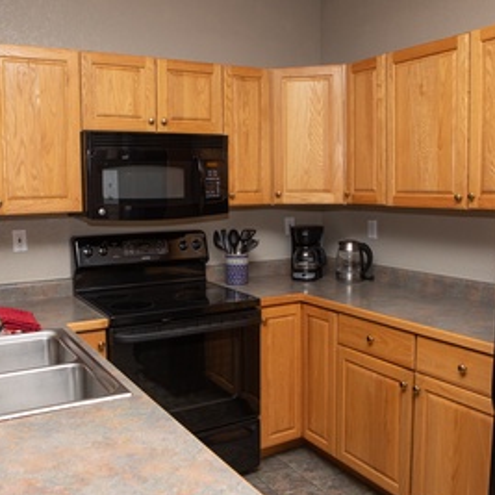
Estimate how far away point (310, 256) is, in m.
3.293
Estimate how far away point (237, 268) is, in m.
3.152
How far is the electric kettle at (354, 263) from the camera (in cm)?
324.4
